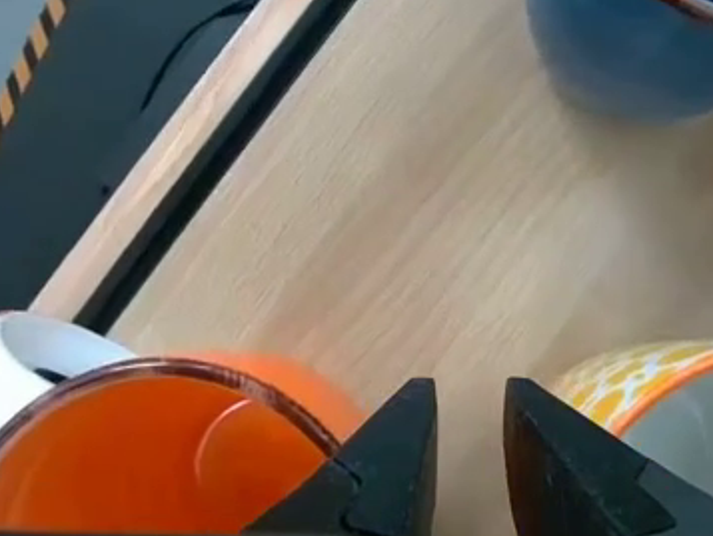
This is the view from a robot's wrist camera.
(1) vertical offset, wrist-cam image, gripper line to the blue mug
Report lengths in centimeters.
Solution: 6.4 up
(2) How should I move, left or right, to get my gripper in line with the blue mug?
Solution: right
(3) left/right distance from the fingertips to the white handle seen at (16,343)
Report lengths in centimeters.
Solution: 10.1 to the left
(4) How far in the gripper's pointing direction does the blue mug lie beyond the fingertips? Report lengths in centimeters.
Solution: 3.9
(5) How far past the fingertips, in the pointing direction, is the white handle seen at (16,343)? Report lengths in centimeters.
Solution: 3.6
